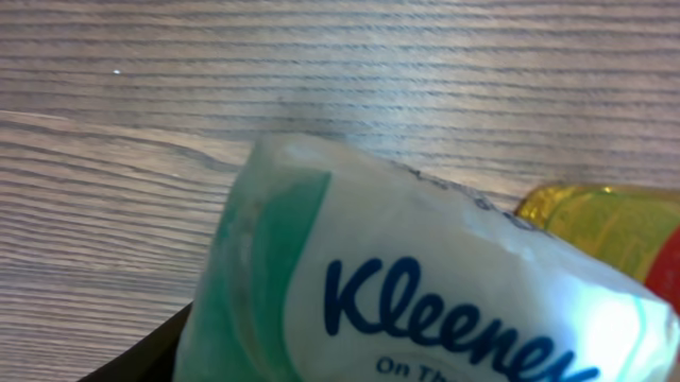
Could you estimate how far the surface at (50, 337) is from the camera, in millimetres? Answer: 173 mm
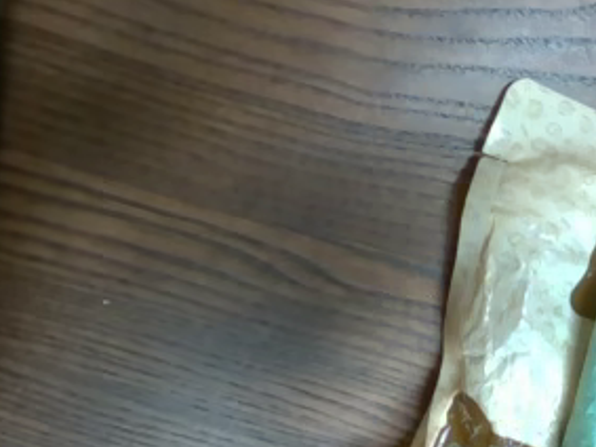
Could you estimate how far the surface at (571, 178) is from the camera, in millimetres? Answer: 208 mm
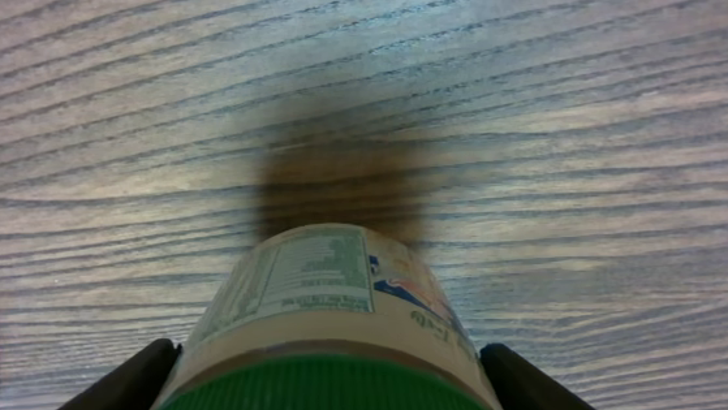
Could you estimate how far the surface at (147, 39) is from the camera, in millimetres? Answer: 133 mm
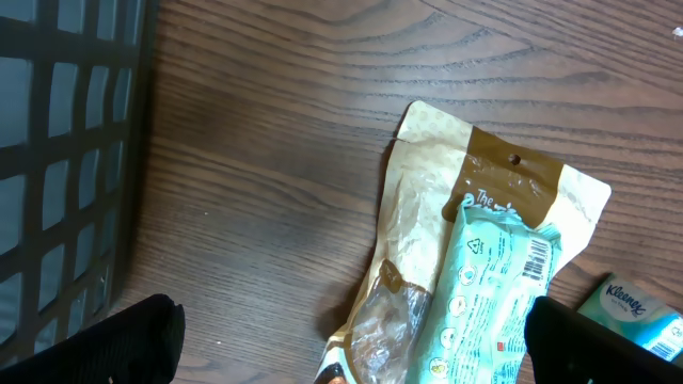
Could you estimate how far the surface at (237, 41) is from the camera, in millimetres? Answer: 208 mm
